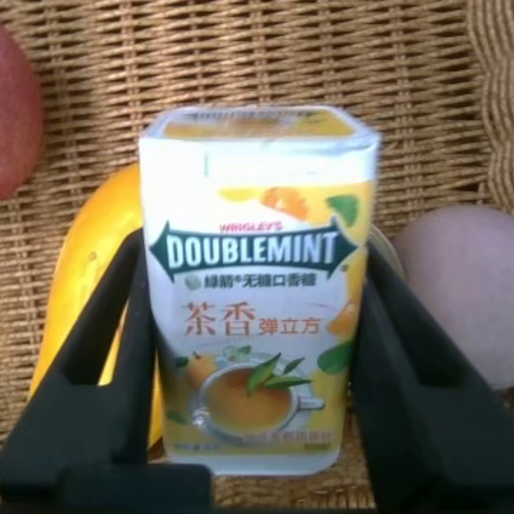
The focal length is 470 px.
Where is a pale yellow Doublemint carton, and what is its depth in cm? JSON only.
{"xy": [260, 173], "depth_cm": 8.9}
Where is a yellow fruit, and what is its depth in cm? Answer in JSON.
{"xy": [107, 220], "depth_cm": 15.0}
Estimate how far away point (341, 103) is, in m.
0.201
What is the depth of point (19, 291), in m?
0.203
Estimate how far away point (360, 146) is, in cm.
8.7
